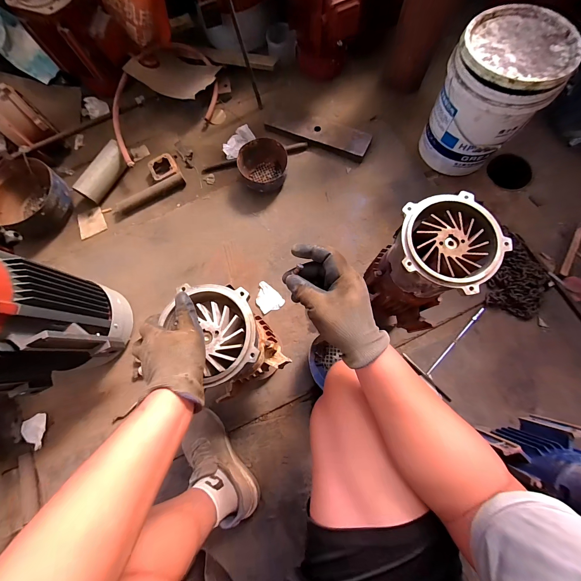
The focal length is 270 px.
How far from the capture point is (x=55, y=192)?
93.6 cm

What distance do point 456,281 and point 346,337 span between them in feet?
0.71

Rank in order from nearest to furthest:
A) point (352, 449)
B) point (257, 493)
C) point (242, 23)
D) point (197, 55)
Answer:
1. point (352, 449)
2. point (257, 493)
3. point (242, 23)
4. point (197, 55)

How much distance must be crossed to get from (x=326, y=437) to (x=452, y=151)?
1.00m

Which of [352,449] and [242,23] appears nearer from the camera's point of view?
[352,449]

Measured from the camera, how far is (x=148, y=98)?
3.505 feet

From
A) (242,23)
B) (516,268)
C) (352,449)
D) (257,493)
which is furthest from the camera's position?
(242,23)

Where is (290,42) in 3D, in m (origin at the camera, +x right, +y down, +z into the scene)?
(-0.001, -1.018, 1.099)

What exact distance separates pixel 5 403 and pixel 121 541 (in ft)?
3.11

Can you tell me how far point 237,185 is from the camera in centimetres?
101.2

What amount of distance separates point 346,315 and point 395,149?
98.0 centimetres

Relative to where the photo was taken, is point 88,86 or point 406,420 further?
point 88,86

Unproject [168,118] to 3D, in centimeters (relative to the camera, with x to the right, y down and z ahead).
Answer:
(-49.6, -70.1, 109.1)

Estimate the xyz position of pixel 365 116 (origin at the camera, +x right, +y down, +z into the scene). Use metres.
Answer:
(0.310, -0.715, 1.104)

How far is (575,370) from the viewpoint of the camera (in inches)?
29.59

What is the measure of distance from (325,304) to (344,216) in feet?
2.36

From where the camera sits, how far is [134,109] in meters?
1.07

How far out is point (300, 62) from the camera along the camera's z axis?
3.680 feet

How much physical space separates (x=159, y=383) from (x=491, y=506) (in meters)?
0.39

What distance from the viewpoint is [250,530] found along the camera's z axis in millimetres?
758

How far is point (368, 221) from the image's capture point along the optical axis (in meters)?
0.95

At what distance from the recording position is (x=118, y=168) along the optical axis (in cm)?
100.4

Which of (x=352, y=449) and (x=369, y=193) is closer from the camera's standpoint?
(x=352, y=449)
